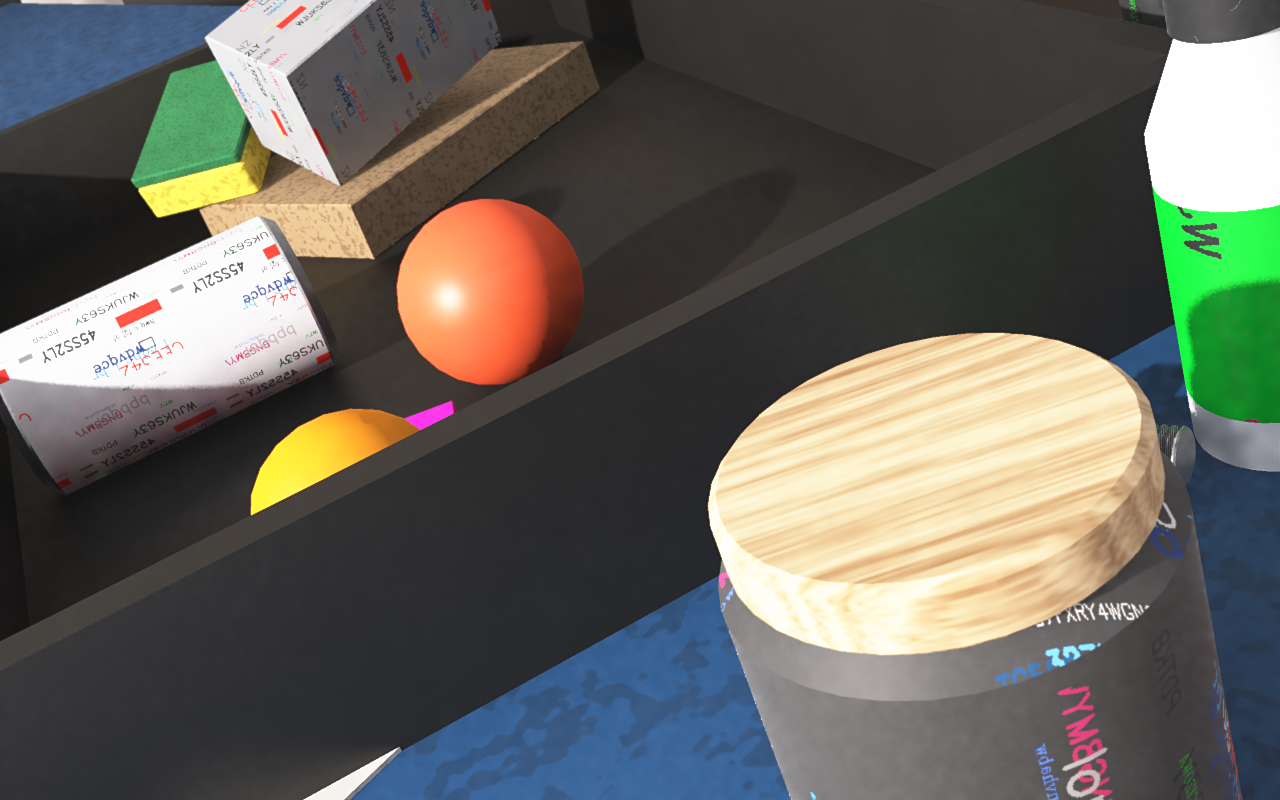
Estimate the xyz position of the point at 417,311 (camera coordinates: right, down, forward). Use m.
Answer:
(-0.077, -0.031, 0.530)

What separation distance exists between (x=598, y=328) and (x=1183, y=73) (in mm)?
269

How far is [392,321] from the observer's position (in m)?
0.646

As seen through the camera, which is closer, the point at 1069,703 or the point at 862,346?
the point at 1069,703

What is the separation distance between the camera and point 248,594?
0.372m

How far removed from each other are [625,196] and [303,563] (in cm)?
34.3

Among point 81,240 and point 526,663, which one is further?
point 81,240

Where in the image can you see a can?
(161, 355)

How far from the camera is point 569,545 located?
1.326ft

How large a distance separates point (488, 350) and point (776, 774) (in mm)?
218

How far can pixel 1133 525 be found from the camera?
0.247 m

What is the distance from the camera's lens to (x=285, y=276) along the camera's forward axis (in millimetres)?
584

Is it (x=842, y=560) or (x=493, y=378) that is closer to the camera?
(x=842, y=560)

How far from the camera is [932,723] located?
24.8cm

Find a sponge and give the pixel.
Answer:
(199, 145)

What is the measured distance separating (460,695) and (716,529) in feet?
0.519

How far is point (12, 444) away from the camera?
663 mm

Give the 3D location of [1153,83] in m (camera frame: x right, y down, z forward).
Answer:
(0.144, -0.088, 0.429)

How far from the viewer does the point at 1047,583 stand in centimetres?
24.0
